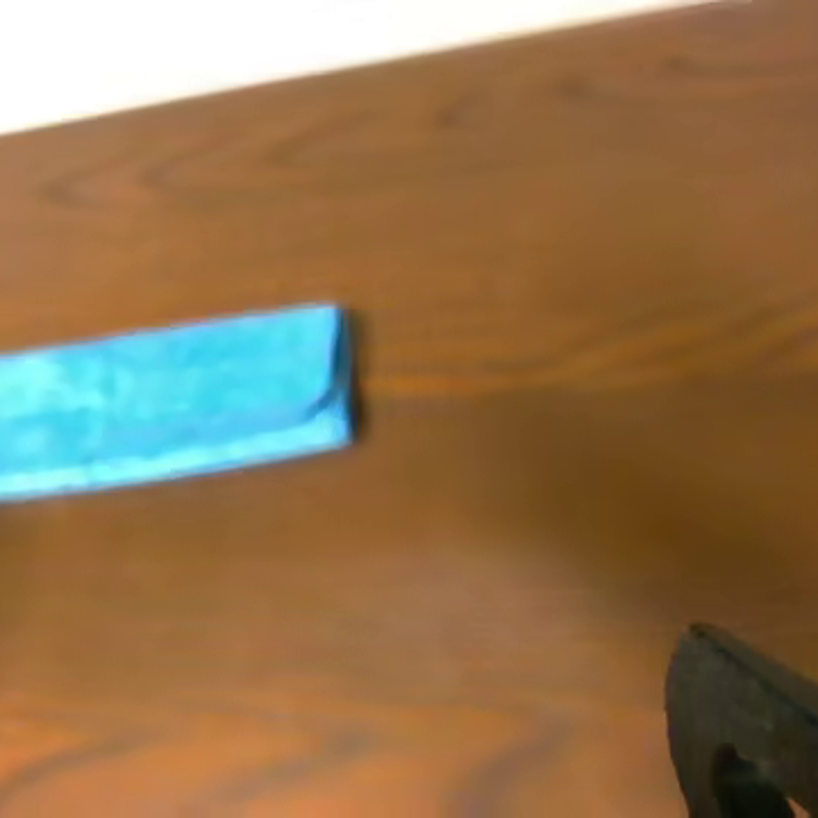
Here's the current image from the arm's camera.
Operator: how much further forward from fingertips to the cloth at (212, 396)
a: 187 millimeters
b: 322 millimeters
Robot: b
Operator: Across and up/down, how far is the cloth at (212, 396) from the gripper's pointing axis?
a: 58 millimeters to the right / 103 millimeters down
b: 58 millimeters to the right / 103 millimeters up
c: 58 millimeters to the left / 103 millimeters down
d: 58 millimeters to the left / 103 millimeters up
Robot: c
